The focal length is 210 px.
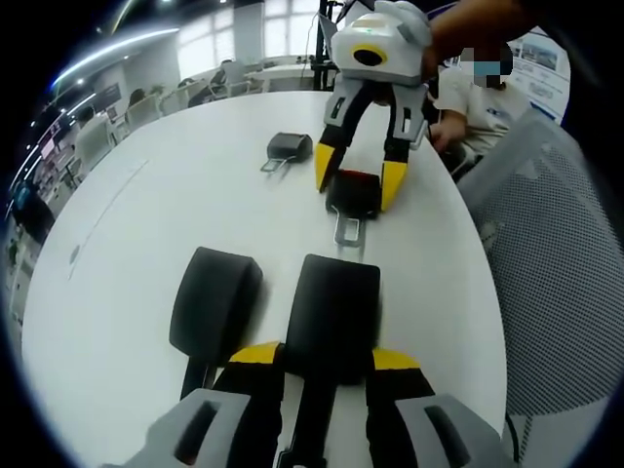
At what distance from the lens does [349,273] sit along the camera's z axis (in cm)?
11.6

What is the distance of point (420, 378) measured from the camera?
69mm

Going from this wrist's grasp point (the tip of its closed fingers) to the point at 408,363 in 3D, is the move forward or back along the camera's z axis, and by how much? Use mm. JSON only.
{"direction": "back", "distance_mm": 35}

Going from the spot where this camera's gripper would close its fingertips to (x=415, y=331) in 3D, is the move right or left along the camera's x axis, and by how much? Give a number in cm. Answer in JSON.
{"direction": "right", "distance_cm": 6.5}

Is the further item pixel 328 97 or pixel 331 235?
pixel 328 97

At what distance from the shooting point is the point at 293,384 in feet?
0.358

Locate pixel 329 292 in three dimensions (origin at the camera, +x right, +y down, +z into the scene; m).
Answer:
(0.004, 0.023, 0.110)

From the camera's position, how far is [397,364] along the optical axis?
3.19 inches

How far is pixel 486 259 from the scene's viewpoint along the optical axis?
167 mm

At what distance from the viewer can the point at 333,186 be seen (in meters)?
0.182

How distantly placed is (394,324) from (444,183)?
0.696 ft

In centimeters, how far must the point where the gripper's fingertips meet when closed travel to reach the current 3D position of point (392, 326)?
5.0

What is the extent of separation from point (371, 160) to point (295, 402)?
0.916ft

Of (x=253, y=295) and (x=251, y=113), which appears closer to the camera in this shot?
(x=253, y=295)

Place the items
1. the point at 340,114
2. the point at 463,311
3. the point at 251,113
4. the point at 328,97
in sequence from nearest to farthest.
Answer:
the point at 463,311 < the point at 340,114 < the point at 251,113 < the point at 328,97

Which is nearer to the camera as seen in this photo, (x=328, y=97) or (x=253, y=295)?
(x=253, y=295)

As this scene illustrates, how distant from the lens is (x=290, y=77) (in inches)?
59.52

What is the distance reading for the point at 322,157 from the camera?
0.622ft

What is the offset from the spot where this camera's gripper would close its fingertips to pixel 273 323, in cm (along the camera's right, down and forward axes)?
(-3.6, -0.9, 1.8)

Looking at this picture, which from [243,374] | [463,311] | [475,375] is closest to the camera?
[243,374]

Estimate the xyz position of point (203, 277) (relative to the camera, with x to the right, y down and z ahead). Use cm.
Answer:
(-7.8, 1.8, 12.0)

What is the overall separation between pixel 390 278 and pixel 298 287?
7.9 cm

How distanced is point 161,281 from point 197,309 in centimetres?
7.7

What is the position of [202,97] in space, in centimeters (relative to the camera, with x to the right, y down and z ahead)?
(-211.9, -273.2, 244.8)

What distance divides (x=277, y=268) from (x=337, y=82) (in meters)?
0.196

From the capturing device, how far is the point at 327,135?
0.602ft

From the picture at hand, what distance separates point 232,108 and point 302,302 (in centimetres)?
59.3
